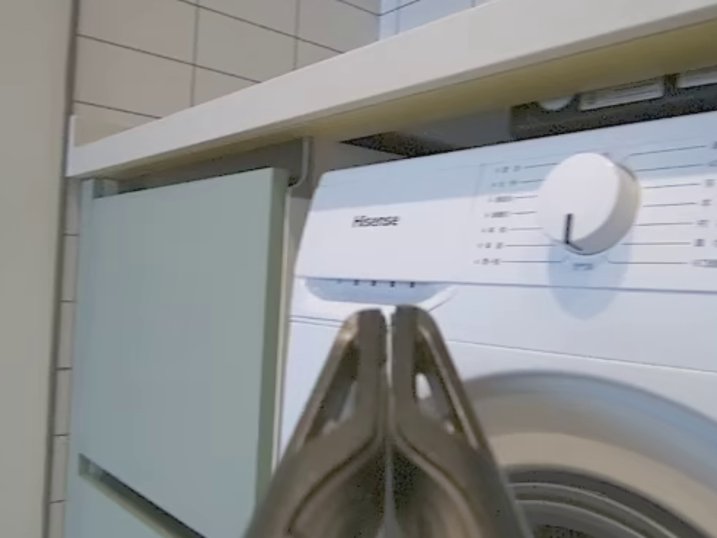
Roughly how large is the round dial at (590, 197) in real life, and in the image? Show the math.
Actual size ≈ 5.4 cm
Edges: (561, 242), (616, 161)
Apparent size = sqrt((616 - 561)^2 + (242 - 161)^2) = 98 px
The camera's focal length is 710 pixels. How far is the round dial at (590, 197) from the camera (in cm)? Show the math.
Distance = focal length * actual size / apparent size = 710 * 5.4 / 98 = 39.1 cm
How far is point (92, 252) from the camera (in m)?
1.06
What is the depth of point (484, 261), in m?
0.47
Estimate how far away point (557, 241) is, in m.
0.41
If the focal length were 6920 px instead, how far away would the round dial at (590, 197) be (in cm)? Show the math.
Distance = focal length * actual size / apparent size = 6920 * 5.4 / 98 = 381.3 cm
